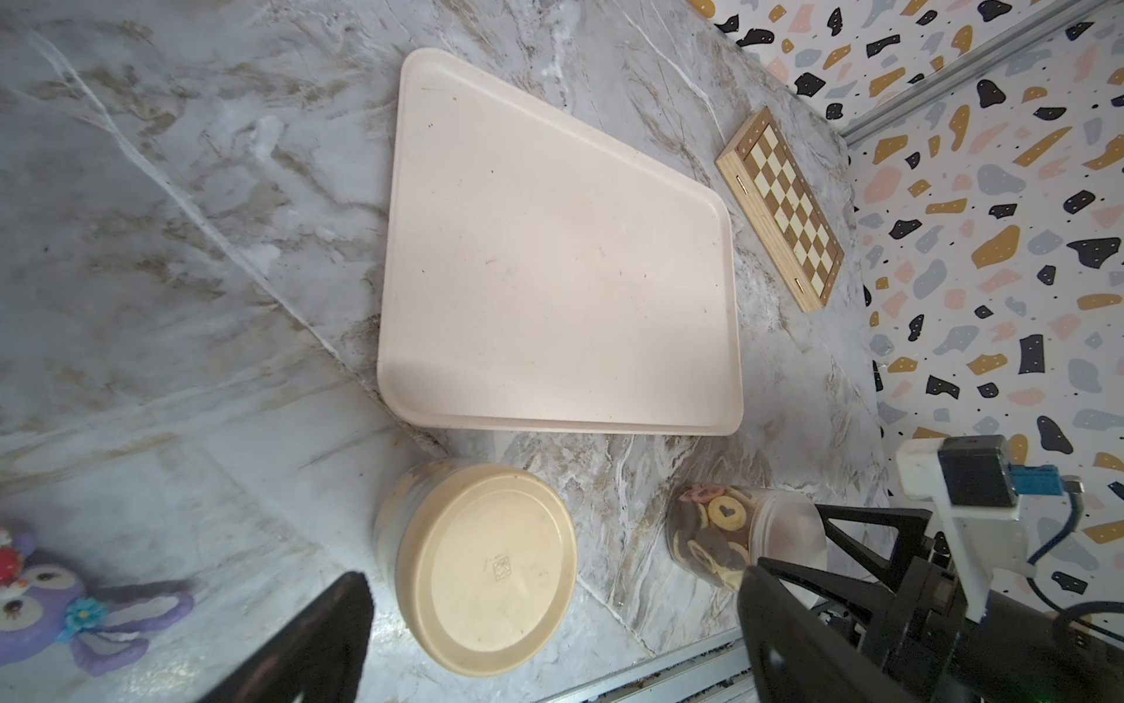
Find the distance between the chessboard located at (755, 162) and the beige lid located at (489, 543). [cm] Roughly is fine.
approximately 52 centimeters
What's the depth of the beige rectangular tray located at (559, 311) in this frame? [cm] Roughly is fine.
approximately 33 centimeters
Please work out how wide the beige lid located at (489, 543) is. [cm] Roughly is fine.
approximately 8 centimeters
